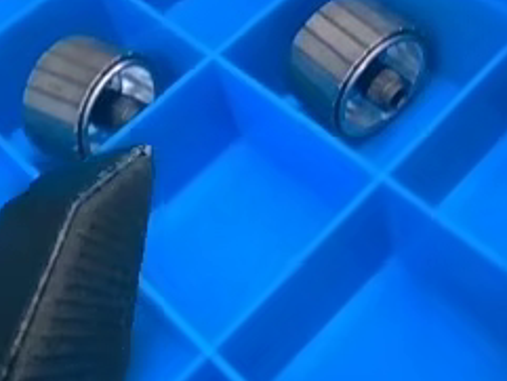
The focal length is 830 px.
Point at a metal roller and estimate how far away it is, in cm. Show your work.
Position in the image: (356, 57)
Edge pixels: (303, 26), (407, 104)
Span in the image = √((407 - 303)² + (104 - 26)²) = 130 px
Actual span ≈ 3.5 cm
Distance from the camera = focal length × actual span / span in the image = 830 × 3.5 / 130 = 22.3 cm
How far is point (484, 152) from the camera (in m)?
0.212
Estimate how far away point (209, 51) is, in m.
0.209
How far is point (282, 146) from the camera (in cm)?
21.1
